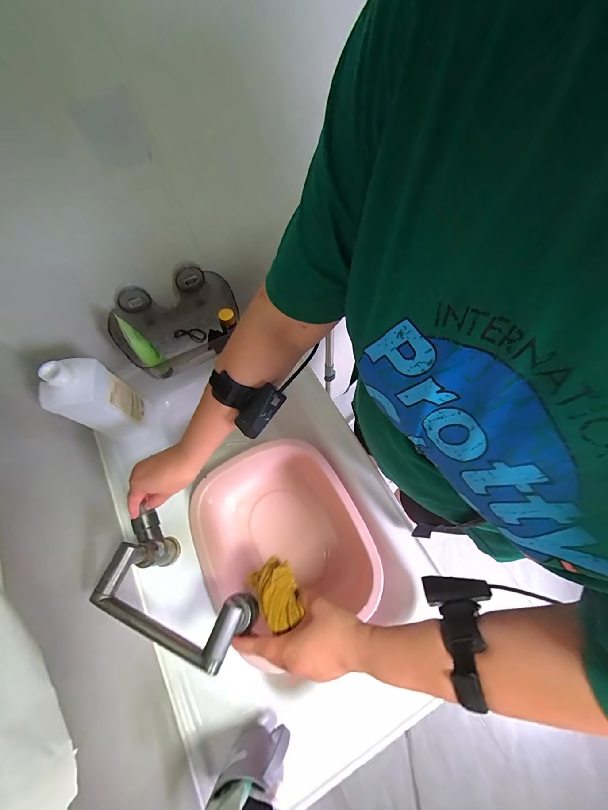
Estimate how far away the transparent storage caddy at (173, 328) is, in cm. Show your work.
Opposite edges: (115, 345), (232, 290)
Physical size: about 24.8 cm
Apparent size = sqrt((232 - 115)^2 + (345 - 290)^2) = 129 px
Focal length: about 300 px
Distance = focal length * physical size / apparent size = 300 * 24.8 / 129 = 57.7 cm
